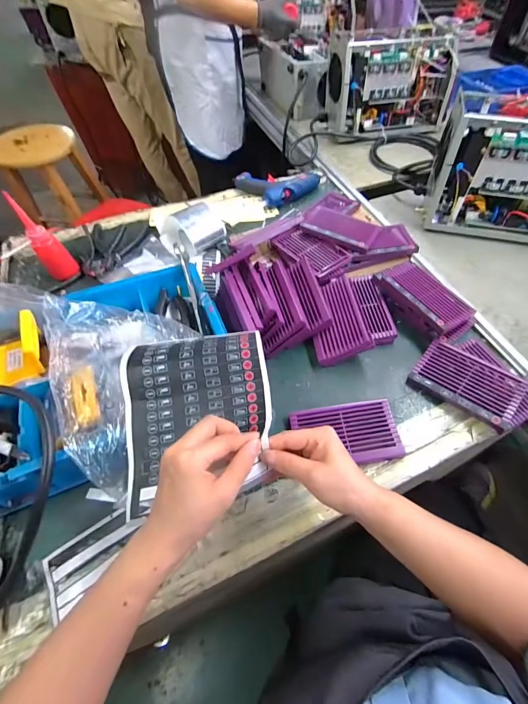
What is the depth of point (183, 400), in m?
0.360
